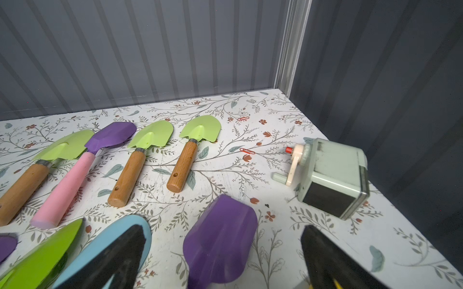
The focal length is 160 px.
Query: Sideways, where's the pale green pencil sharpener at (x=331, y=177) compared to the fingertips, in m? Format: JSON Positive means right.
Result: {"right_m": 0.117}
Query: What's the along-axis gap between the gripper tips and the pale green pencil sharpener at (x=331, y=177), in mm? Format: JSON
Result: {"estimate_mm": 83}
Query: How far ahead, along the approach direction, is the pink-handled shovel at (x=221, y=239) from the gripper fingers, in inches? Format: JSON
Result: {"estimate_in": 1.7}
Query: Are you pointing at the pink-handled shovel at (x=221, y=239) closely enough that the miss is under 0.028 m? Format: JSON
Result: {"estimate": false}
